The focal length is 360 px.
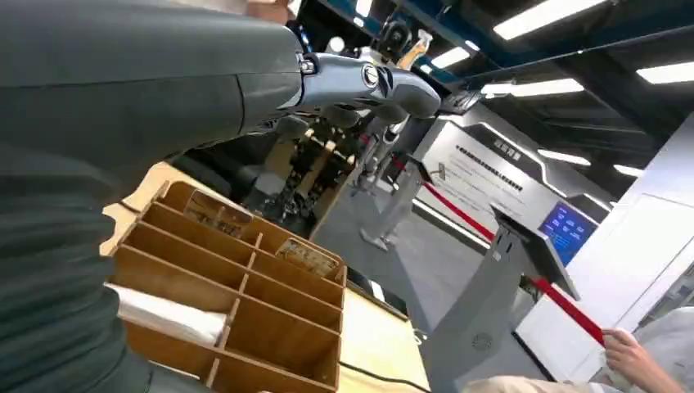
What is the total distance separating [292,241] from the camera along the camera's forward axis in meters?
0.327

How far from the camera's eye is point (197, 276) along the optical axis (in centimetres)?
27.9

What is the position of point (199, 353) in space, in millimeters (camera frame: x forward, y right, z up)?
(248, -103, -108)

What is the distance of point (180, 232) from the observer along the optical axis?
11.96 inches

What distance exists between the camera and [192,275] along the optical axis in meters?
0.277

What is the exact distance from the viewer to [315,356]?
1.073 ft

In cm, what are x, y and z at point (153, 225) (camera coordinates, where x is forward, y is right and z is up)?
(29.6, -16.1, -2.2)

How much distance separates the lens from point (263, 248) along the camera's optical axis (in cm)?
34.9

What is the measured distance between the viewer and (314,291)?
1.158 feet

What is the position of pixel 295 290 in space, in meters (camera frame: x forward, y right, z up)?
(0.324, -0.046, -0.083)

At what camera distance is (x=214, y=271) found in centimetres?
30.2

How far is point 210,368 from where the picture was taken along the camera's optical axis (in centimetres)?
25.0
